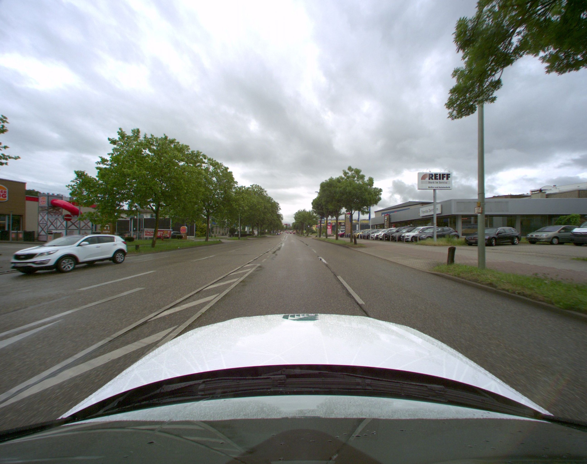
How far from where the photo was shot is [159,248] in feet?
68.0

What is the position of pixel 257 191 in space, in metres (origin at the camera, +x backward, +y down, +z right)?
(-65.68, -11.47, -11.95)

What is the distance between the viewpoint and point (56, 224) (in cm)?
2308

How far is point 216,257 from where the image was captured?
44.0 ft

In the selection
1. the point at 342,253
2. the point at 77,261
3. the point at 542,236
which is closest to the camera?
the point at 77,261

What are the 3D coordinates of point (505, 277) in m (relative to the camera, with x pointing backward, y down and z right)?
(-5.55, 1.18, 5.25)

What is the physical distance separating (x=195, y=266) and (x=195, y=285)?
4252 mm

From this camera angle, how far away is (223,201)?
34635mm

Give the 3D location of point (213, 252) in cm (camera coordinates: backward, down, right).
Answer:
(-1697, 169, -649)

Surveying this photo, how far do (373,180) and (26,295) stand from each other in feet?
71.9

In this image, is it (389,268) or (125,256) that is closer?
(389,268)

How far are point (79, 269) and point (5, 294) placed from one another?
184 inches

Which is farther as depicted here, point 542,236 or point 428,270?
point 542,236

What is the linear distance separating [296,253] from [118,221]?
15.4 meters

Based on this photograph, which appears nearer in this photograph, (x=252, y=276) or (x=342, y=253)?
(x=252, y=276)

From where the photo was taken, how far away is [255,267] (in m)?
9.46

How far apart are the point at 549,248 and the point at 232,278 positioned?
18.5 m

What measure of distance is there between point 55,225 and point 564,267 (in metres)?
37.8

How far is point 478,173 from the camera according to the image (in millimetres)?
6925

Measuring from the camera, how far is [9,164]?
10.4 m

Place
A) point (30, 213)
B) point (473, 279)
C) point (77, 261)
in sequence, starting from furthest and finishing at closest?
point (30, 213) → point (77, 261) → point (473, 279)

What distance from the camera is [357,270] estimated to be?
8450mm

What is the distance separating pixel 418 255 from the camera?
11.7 m
